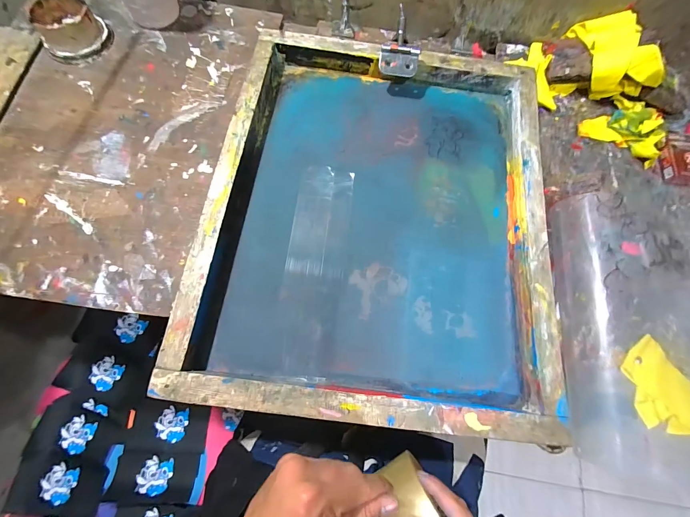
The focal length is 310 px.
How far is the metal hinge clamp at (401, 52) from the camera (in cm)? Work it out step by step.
Endpoints: (403, 4), (389, 77)
Actual size: about 12.1 cm
Apparent size = sqrt((403 - 389)^2 + (77 - 4)^2) = 74 px
Depth = focal length * actual size / apparent size = 310 * 12.1 / 74 = 50.7 cm
